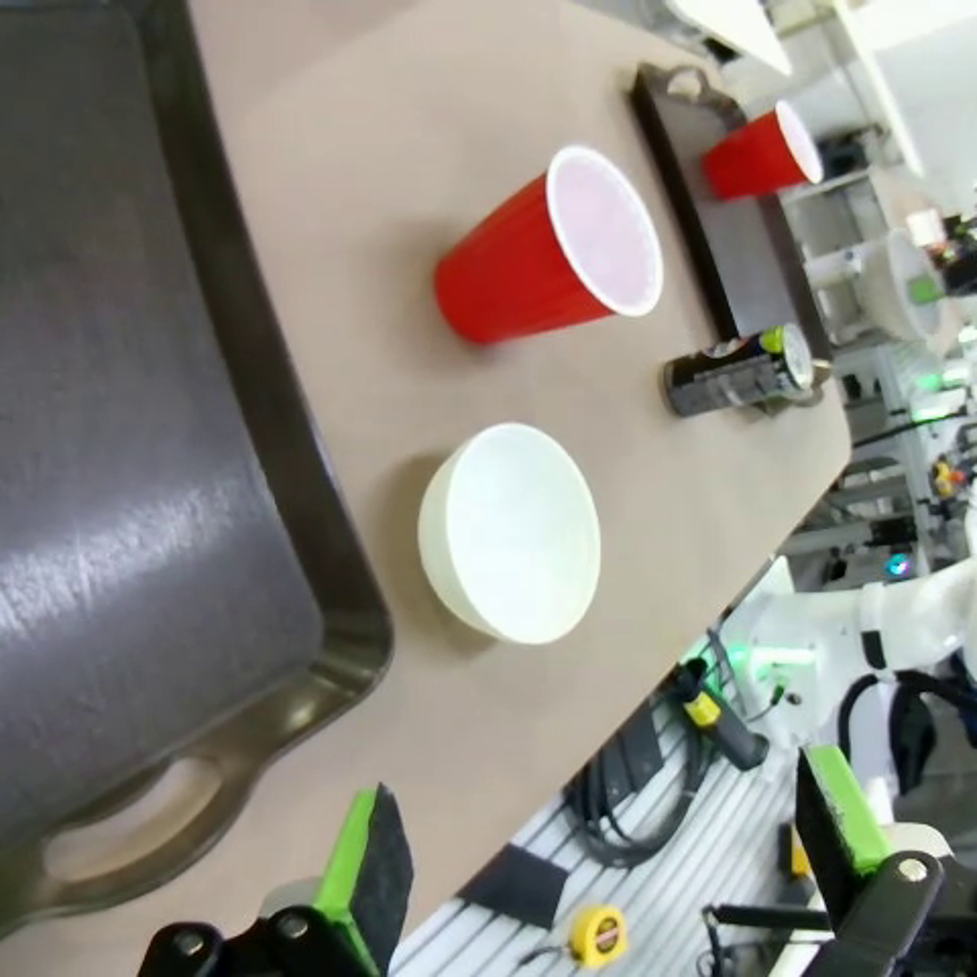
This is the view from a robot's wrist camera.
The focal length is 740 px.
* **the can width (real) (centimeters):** 5.1
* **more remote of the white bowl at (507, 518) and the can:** can
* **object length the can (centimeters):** 12.3
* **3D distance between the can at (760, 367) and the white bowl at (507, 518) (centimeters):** 26.2
